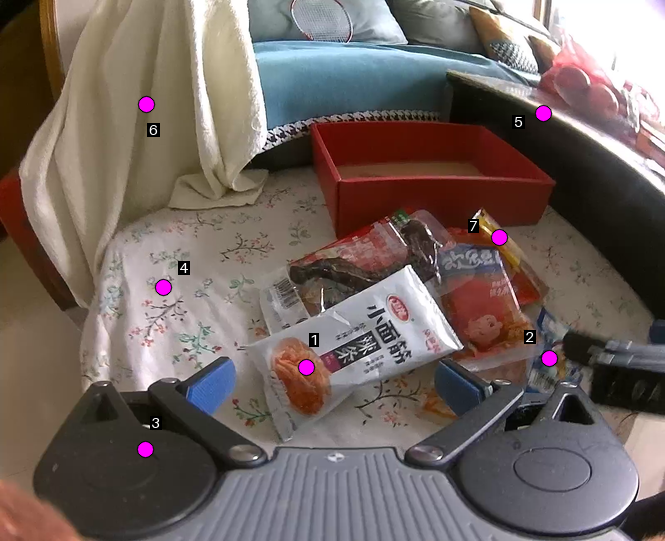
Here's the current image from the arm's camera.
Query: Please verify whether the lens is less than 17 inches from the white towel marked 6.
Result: Yes.
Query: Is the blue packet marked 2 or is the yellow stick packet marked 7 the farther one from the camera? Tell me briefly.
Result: That's the yellow stick packet.
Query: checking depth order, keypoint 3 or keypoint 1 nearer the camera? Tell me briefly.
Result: The nearer one is keypoint 3.
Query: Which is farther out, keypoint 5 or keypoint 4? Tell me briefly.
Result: Keypoint 5 is further away.
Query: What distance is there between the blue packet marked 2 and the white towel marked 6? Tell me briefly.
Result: That's roughly 19.3 inches.
